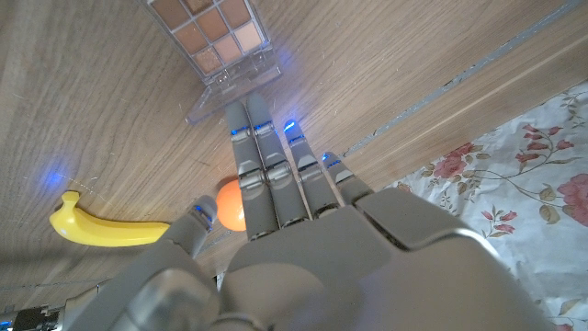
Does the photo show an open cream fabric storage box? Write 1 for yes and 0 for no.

0

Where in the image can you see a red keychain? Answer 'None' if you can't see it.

None

